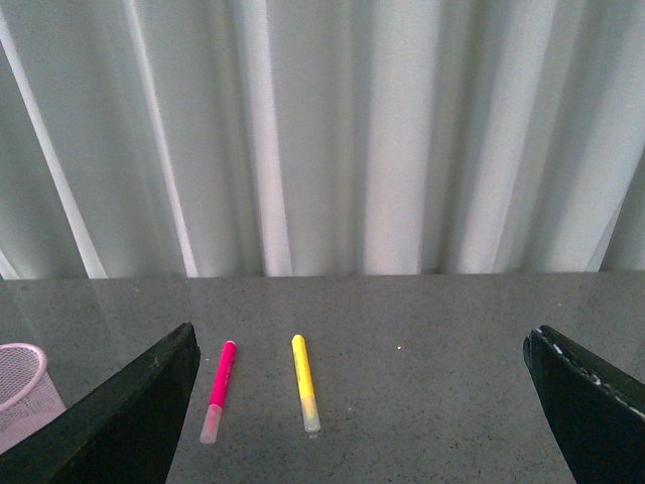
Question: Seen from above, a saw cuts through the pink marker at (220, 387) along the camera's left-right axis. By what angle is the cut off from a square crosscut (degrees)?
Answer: ~0 deg

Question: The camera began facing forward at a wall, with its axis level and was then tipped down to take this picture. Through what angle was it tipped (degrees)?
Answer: ~28 deg

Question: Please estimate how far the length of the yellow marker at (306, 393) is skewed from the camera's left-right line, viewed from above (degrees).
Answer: ~81 deg

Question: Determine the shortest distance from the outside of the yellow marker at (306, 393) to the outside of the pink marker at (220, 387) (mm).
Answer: ~71 mm

